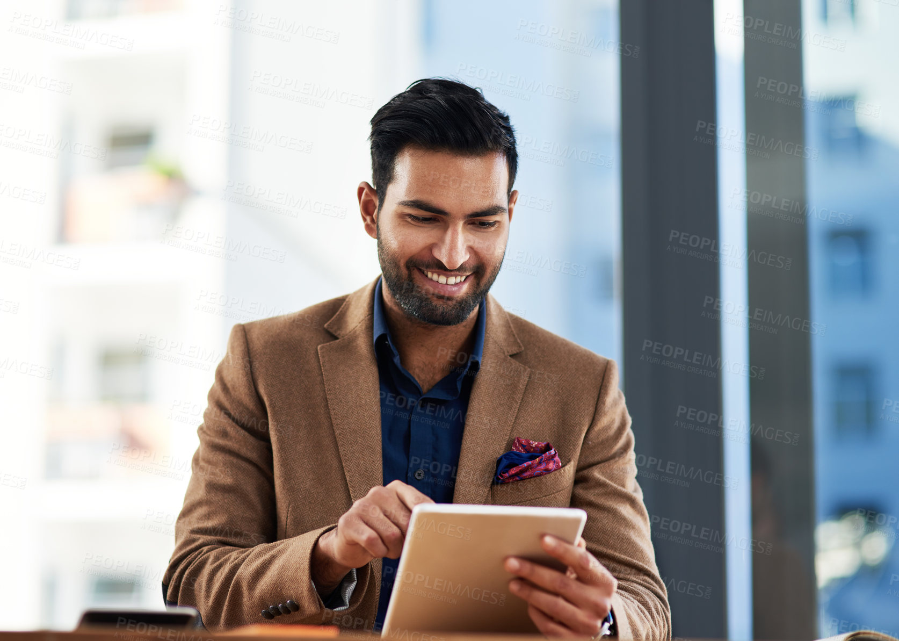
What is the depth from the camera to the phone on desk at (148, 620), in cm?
160.3
